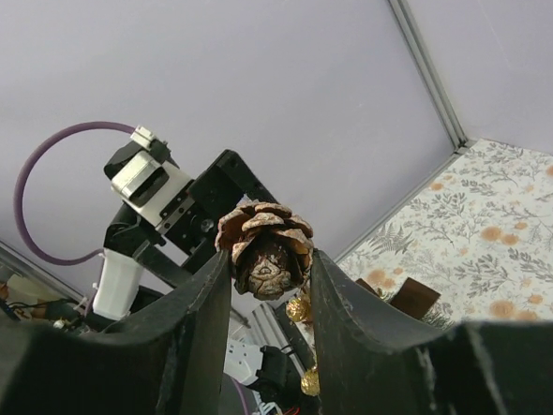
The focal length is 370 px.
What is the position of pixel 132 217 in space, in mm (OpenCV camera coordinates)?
(-179, 13, 453)

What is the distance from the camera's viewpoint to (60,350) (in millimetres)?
36

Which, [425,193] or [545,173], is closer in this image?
[545,173]

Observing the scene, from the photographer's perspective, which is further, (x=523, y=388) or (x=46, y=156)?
(x=46, y=156)

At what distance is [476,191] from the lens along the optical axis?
34.67 inches

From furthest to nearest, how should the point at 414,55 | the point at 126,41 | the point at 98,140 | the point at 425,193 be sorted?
1. the point at 425,193
2. the point at 414,55
3. the point at 98,140
4. the point at 126,41

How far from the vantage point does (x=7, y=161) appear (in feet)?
2.392

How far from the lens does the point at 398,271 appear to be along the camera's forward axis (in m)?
0.854

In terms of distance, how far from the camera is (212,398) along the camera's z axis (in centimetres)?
9.8

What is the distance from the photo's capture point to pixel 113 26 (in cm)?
70.6

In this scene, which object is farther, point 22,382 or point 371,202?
point 371,202

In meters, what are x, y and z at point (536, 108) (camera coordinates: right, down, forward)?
(0.545, -0.208, 0.765)

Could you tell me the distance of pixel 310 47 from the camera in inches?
33.11

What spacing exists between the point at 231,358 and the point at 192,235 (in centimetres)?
38.9

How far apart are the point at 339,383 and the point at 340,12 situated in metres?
0.905

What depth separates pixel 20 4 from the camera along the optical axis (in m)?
0.649

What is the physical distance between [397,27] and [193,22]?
1.604 feet

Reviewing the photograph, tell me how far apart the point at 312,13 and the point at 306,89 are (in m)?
0.163

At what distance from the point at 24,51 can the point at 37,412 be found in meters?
0.842

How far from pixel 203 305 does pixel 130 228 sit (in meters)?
0.393

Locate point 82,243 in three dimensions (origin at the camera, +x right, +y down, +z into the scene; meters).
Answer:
(-0.448, 0.082, 0.836)

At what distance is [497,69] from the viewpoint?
0.774 metres

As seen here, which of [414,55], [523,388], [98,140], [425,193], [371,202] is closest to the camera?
[523,388]
